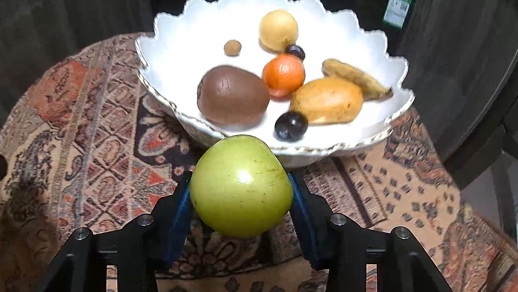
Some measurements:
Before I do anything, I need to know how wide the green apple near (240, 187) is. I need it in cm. Measured across, the green apple near (240, 187) comes to 4.2 cm.
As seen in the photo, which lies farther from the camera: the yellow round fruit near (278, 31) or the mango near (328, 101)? Of the yellow round fruit near (278, 31) and the mango near (328, 101), the one farther from the camera is the yellow round fruit.
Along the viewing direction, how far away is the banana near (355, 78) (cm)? The estimated depth of the banana near (355, 78) from the camera is 21.5 cm.
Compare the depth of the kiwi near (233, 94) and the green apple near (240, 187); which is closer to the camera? Comparing the kiwi near (233, 94) with the green apple near (240, 187), the nearer to the camera is the green apple.
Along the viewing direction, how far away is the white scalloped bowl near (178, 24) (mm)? From the viewpoint of this photo, the white scalloped bowl near (178, 24) is 260 mm away.
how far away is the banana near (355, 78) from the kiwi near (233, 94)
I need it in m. The distance from the kiwi near (233, 94) to the banana near (355, 78) is 0.134 m.
